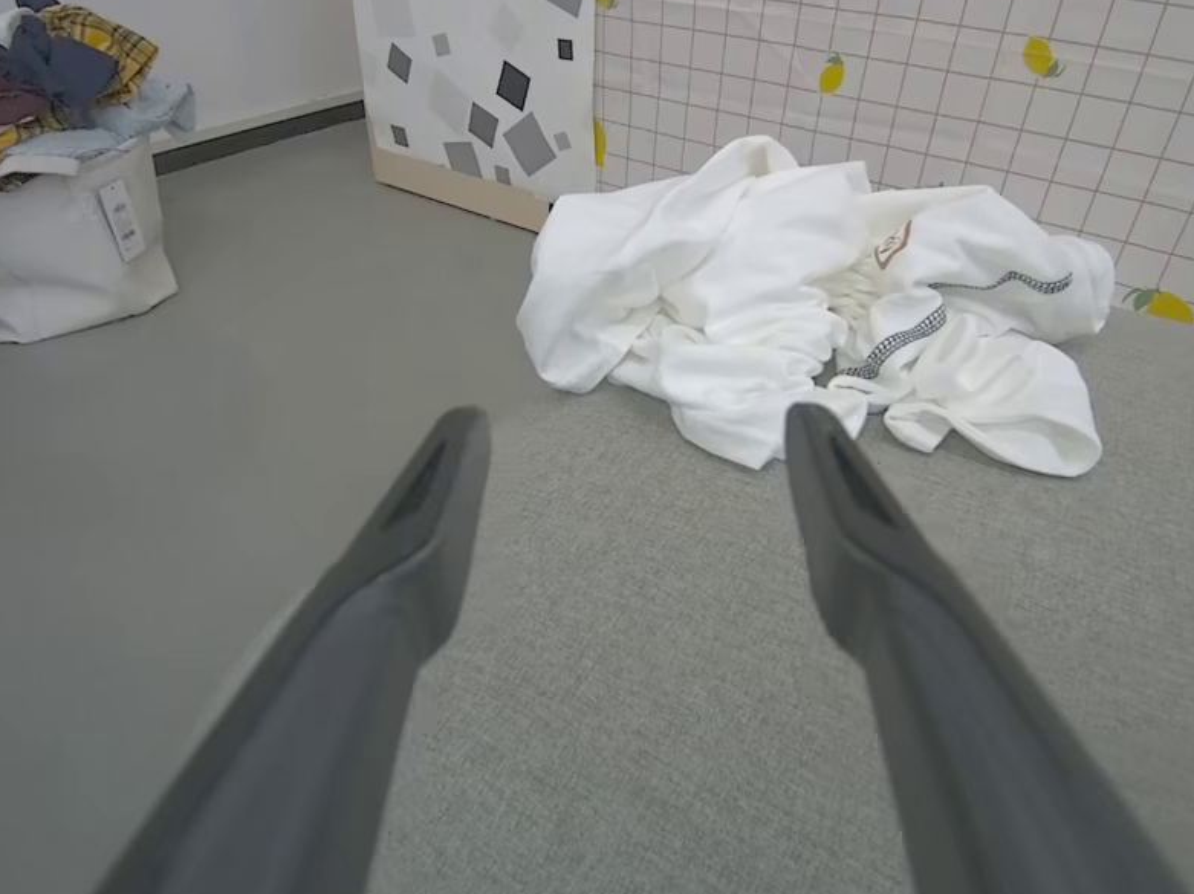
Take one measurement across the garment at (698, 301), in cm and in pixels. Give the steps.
Real size ≈ 14.7 cm
Edges: (525, 300), (826, 303)
Apparent size = √((826 − 525)² + (303 − 300)²) = 301 px
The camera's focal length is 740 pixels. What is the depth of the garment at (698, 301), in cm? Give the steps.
Distance from the camera = focal length × real size ÷ apparent size = 740 × 14.7 ÷ 301 = 36.1 cm
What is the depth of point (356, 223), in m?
1.453
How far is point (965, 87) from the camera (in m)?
0.878
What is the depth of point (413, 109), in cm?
137.4
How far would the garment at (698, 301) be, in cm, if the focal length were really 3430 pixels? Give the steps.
Distance from the camera = focal length × real size ÷ apparent size = 3430 × 14.7 ÷ 301 = 167.5 cm
